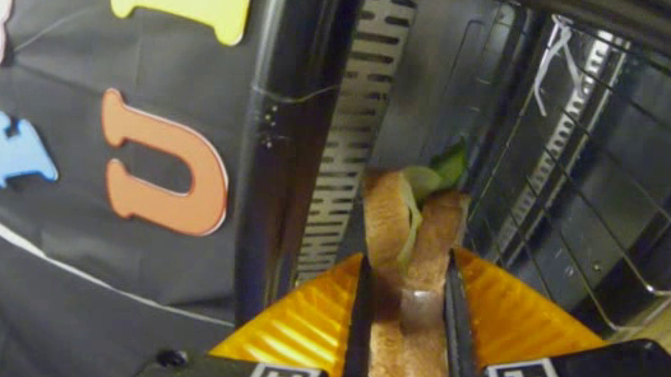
**the surface at (193, 176) or the surface at (323, 12) nearer to camera**
The surface at (323, 12) is the nearer one.

**Quick one: the surface at (666, 14) or the surface at (139, 274), which is farther out from the camera?**
The surface at (139, 274) is the more distant one.

**Please report the distance between the lens and the surface at (117, 1). A rough figure will do.**
That's 0.62 meters.

**Please report the distance between the lens and the surface at (231, 176). A rough figure will do.**
The camera is 0.77 meters from the surface at (231, 176).

**Estimate how far from the lens the surface at (183, 224) is. A rough figure will do.**
The camera is 0.87 meters from the surface at (183, 224).

